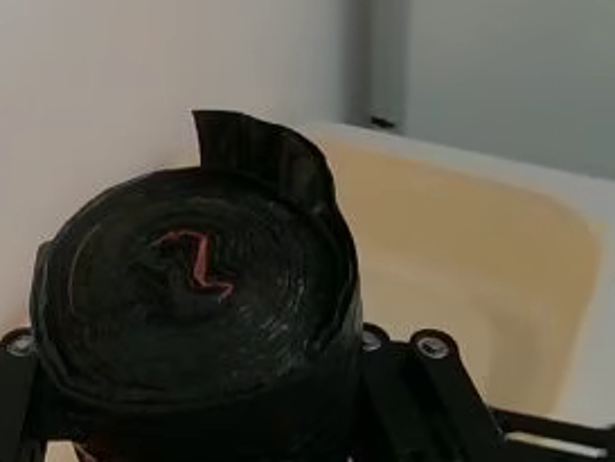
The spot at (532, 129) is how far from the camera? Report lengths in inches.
The camera is 34.9 inches from the spot at (532, 129).
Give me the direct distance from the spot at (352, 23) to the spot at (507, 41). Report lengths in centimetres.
Estimated: 17.2 centimetres.
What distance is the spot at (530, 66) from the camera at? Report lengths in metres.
It's 0.847 metres away.
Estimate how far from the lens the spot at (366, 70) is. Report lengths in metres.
The camera is 1.057 metres from the spot at (366, 70).
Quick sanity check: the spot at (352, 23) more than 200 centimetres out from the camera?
No
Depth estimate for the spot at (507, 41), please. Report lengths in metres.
I'd say 0.838 metres.
